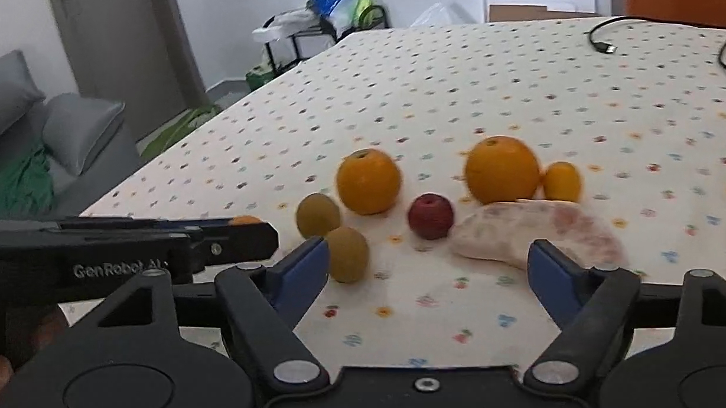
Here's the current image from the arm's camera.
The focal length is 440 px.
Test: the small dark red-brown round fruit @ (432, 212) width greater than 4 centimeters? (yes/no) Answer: no
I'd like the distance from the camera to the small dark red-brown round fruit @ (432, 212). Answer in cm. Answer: 22.9 centimeters
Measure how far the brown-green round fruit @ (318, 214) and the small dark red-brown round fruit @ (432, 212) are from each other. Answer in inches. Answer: 2.4 inches
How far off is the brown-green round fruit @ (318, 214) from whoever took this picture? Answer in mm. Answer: 232 millimeters
